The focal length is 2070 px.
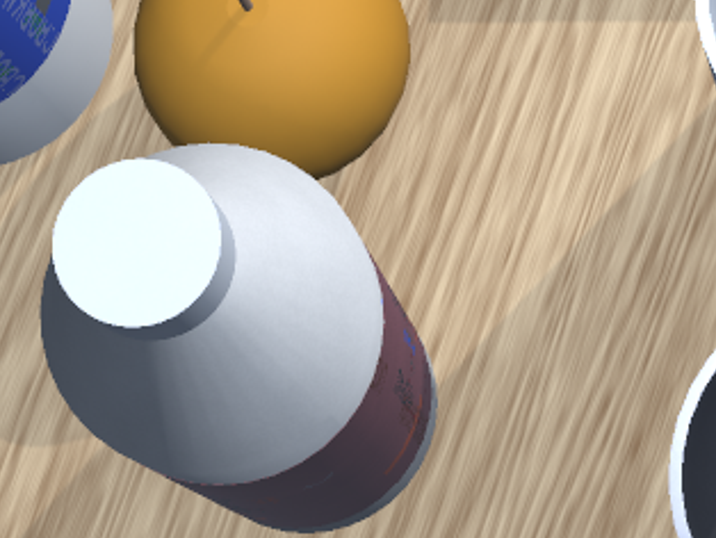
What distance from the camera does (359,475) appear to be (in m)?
0.474

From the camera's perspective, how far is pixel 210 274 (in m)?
0.358

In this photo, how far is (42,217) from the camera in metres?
0.561

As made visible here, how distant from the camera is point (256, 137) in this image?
50.3 cm

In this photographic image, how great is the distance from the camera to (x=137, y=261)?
0.361 m

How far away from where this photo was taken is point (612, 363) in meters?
0.531

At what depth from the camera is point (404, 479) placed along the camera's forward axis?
524 mm

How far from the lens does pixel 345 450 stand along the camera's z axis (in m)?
0.443

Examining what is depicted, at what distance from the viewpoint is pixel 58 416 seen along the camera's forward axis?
21.61 inches
